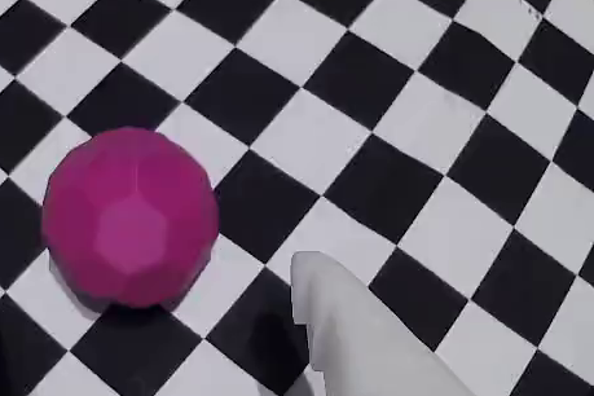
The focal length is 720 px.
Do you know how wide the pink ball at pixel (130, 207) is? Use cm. 3 centimeters
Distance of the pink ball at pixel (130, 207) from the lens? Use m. 0.12 meters
